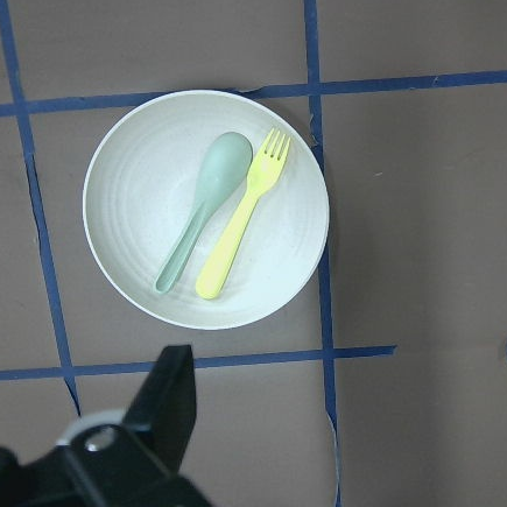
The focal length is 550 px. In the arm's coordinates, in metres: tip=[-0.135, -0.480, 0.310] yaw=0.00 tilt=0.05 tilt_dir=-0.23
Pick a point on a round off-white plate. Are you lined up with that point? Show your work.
Round off-white plate: at (140, 180)
Where the gripper would land: (322, 195)
Offset right in the image ~ -0.152 m
Offset up in the image ~ 0.013 m
Image right, in the arm's axes = (cos(yaw), sin(yaw)) = (cos(0.00), sin(0.00)) = (1.000, 0.000)
Image up, in the arm's axes = (-sin(yaw), cos(yaw)) = (0.000, 1.000)
Move = offset right * image right + offset up * image up = -0.152 * (1.000, 0.000) + 0.013 * (0.000, 1.000) = (-0.152, 0.013) m
New position = tip + move = (-0.135, -0.480) + (-0.152, 0.013) = (-0.287, -0.467) m
Distance to move = sqrt((-0.152)**2 + 0.013**2) = 0.153 m
Lined up (within 0.02 m)? 0.153 >= 0.02, so no
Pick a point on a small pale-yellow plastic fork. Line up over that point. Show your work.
Small pale-yellow plastic fork: at (267, 166)
Where the gripper would land: (322, 195)
Offset right in the image ~ -0.045 m
Offset up in the image ~ 0.023 m
Image right, in the arm's axes = (cos(yaw), sin(yaw)) = (cos(0.00), sin(0.00)) = (1.000, 0.000)
Image up, in the arm's axes = (-sin(yaw), cos(yaw)) = (0.000, 1.000)
Move = offset right * image right + offset up * image up = -0.045 * (1.000, 0.000) + 0.023 * (0.000, 1.000) = (-0.045, 0.023) m
New position = tip + move = (-0.135, -0.480) + (-0.045, 0.023) = (-0.180, -0.457) m
Distance to move = sqrt((-0.045)**2 + 0.023**2) = 0.051 m
Lined up before the move (within 0.02 m)? 0.051 >= 0.02, so no
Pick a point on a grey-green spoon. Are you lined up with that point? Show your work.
Grey-green spoon: at (226, 163)
Where the gripper would land: (322, 195)
Offset right in the image ~ -0.078 m
Offset up in the image ~ 0.026 m
Image right, in the arm's axes = (cos(yaw), sin(yaw)) = (cos(0.00), sin(0.00)) = (1.000, 0.000)
Image up, in the arm's axes = (-sin(yaw), cos(yaw)) = (0.000, 1.000)
Move = offset right * image right + offset up * image up = -0.078 * (1.000, 0.000) + 0.026 * (0.000, 1.000) = (-0.078, 0.026) m
New position = tip + move = (-0.135, -0.480) + (-0.078, 0.026) = (-0.213, -0.454) m
Distance to move = sqrt((-0.078)**2 + 0.026**2) = 0.082 m
Lined up (within 0.02 m)? 0.082 >= 0.02, so no
